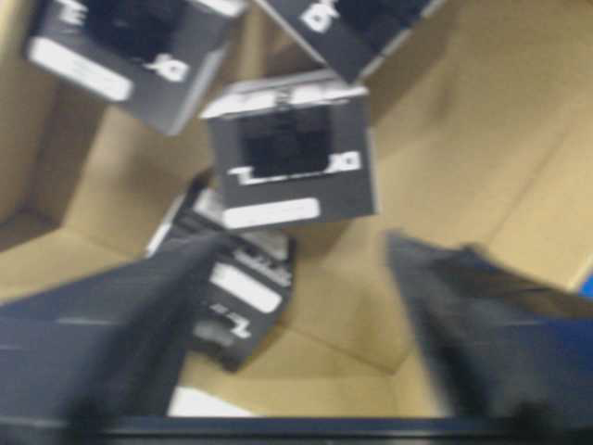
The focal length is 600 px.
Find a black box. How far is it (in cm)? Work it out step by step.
Position in the image: (291, 136)
Endpoints: (215, 159), (370, 140)
Size in the image = sqrt((370 - 215)^2 + (159 - 140)^2) = 156 px
Actual size ≈ 5.7 cm
Depth = focal length * actual size / size in the image = 600 * 5.7 / 156 = 21.9 cm
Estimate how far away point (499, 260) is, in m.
0.276
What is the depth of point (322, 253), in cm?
29.6
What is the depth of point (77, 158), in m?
0.279
